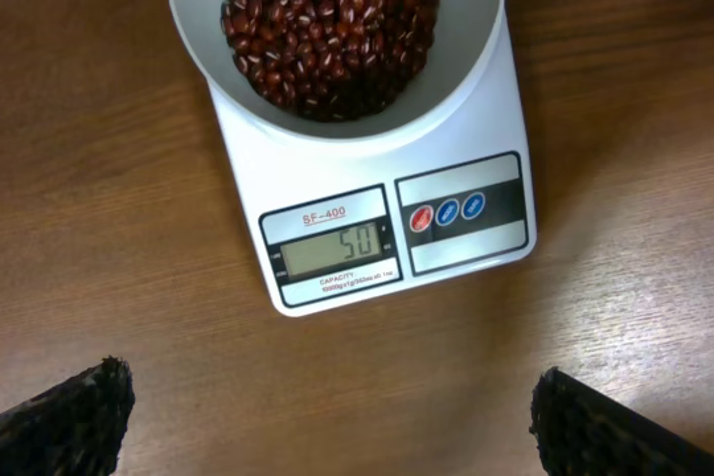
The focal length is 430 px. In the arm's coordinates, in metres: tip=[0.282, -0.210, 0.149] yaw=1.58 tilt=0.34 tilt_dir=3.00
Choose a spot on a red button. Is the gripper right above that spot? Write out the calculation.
Red button: pixel (423, 216)
Where the gripper would land: (325, 269)
Offset right in the image ≈ 0.053 m
Offset up in the image ≈ 0.030 m
Image right, in the arm's axes = (cos(yaw), sin(yaw)) = (cos(1.58), sin(1.58)) = (-0.009, 1.000)
Image up, in the arm's axes = (-sin(yaw), cos(yaw)) = (-1.000, -0.009)
Move = offset right × image right + offset up × image up = 0.053 × (-0.009, 1.000) + 0.030 × (-1.000, -0.009) = (-0.030, 0.053) m
New position = tip + move = (0.282, -0.210) + (-0.030, 0.053) = (0.252, -0.157) m
Length of the move = √((-0.030)² + 0.053²) = 0.061 m
Lined up (within 0.02 m)? 0.061 ≥ 0.02, so no
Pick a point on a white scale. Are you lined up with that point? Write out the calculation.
White scale: pixel (376, 225)
Where the gripper would land: (325, 269)
Offset right in the image ≈ 0.027 m
Offset up in the image ≈ 0.025 m
Image right, in the arm's axes = (cos(yaw), sin(yaw)) = (cos(1.58), sin(1.58)) = (-0.009, 1.000)
Image up, in the arm's axes = (-sin(yaw), cos(yaw)) = (-1.000, -0.009)
Move = offset right × image right + offset up × image up = 0.027 × (-0.009, 1.000) + 0.025 × (-1.000, -0.009) = (-0.025, 0.027) m
New position = tip + move = (0.282, -0.210) + (-0.025, 0.027) = (0.257, -0.183) m
Length of the move = √((-0.025)² + 0.027²) = 0.037 m
Lined up (within 0.02 m)? 0.037 ≥ 0.02, so no
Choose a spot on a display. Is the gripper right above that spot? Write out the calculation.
Display: pixel (349, 245)
Where the gripper would land: (325, 269)
Offset right in the image ≈ 0.013 m
Offset up in the image ≈ 0.014 m
Image right, in the arm's axes = (cos(yaw), sin(yaw)) = (cos(1.58), sin(1.58)) = (-0.009, 1.000)
Image up, in the arm's axes = (-sin(yaw), cos(yaw)) = (-1.000, -0.009)
Move = offset right × image right + offset up × image up = 0.013 × (-0.009, 1.000) + 0.014 × (-1.000, -0.009) = (-0.014, 0.013) m
New position = tip + move = (0.282, -0.210) + (-0.014, 0.013) = (0.268, -0.197) m
Length of the move = √((-0.014)² + 0.013²) = 0.019 m
Lined up (within 0.02 m)? 0.019 < 0.02, so yes
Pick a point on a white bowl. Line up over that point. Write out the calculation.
White bowl: pixel (435, 94)
Where the gripper would land: (325, 269)
Offset right in the image ≈ 0.042 m
Offset up in the image ≈ 0.081 m
Image right, in the arm's axes = (cos(yaw), sin(yaw)) = (cos(1.58), sin(1.58)) = (-0.009, 1.000)
Image up, in the arm's axes = (-sin(yaw), cos(yaw)) = (-1.000, -0.009)
Move = offset right × image right + offset up × image up = 0.042 × (-0.009, 1.000) + 0.081 × (-1.000, -0.009) = (-0.081, 0.041) m
New position = tip + move = (0.282, -0.210) + (-0.081, 0.041) = (0.201, -0.169) m
Length of the move = √((-0.081)² + 0.041²) = 0.091 m
Lined up to begin with (within 0.02 m)? 0.091 ≥ 0.02, so no
